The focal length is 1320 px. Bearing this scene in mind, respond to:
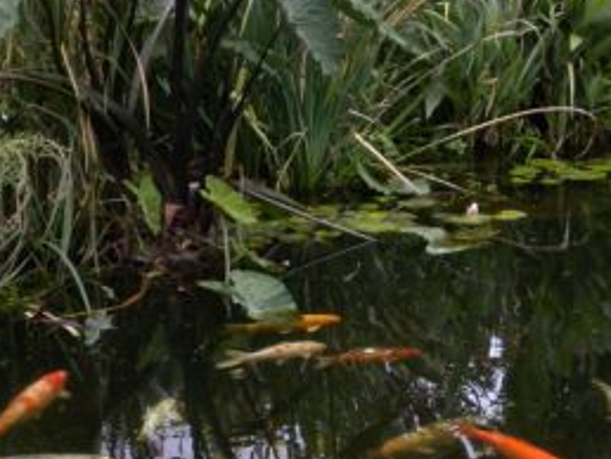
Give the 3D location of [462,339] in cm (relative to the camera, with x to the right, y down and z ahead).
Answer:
(55, 39, 465)

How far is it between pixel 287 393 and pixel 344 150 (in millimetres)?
2804

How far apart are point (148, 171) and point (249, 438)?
1.98m

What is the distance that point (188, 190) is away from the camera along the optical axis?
5488 millimetres

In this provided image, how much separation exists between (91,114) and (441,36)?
2.60 metres

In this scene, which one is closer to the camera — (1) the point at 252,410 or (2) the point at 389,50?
(1) the point at 252,410

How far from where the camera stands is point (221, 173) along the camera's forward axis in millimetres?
6026

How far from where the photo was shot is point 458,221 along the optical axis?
20.7ft

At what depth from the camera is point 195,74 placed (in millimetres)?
5372

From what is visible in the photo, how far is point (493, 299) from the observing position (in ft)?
17.1

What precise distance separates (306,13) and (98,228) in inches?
48.3

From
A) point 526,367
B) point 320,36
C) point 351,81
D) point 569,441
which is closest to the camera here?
point 569,441

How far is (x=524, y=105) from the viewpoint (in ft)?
26.4

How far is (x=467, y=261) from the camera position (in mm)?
5770

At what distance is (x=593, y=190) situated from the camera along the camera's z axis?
7260mm

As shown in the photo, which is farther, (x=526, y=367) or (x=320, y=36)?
(x=320, y=36)

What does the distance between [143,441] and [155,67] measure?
238 cm

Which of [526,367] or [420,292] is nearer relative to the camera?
[526,367]

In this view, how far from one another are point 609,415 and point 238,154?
296 cm

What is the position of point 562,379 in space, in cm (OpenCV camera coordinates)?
(82, 48, 420)

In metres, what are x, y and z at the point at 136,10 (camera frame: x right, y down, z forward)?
(-0.68, -0.88, 5.38)

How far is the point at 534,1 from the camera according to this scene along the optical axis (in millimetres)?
7881

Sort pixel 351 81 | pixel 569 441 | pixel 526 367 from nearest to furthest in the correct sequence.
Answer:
1. pixel 569 441
2. pixel 526 367
3. pixel 351 81
